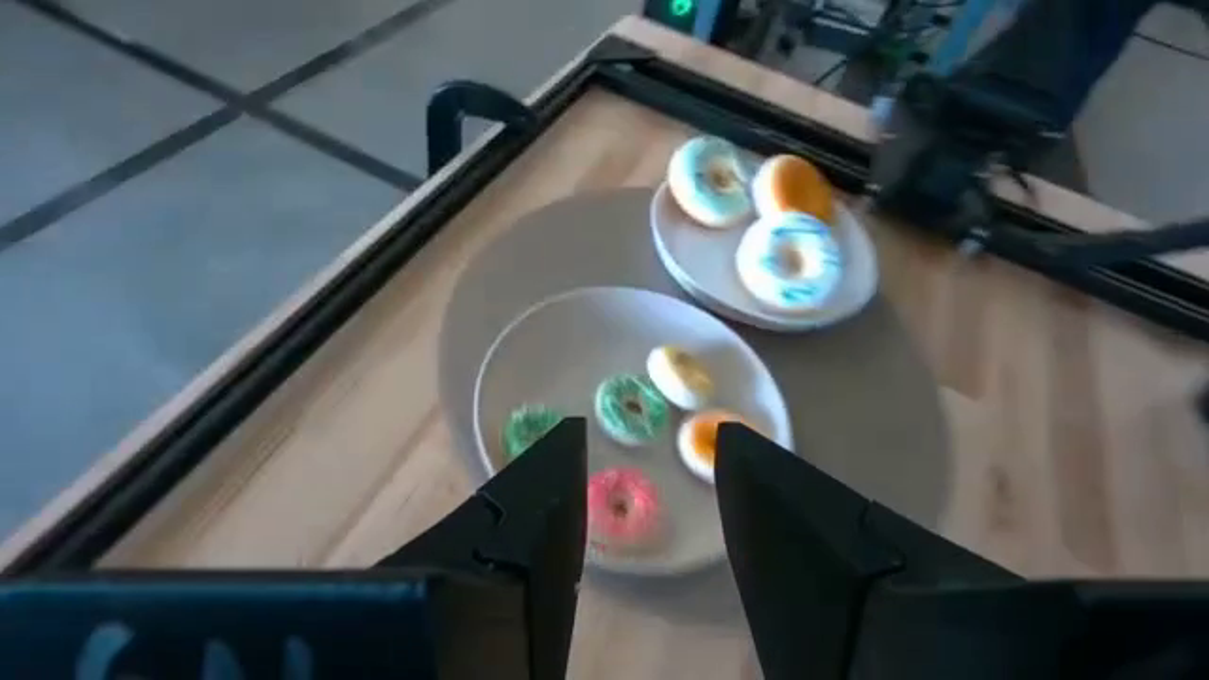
width (the green donut at column 631, row 407) (cm) = 4.8
depth to the green donut at column 631, row 407 (cm) = 39.1
further back: the pink donut at column 624, row 493 or the white plate at column 580, row 339 = white plate
Distance (the green donut at column 631, row 407, the white plate at column 580, row 339) (cm) = 6.6
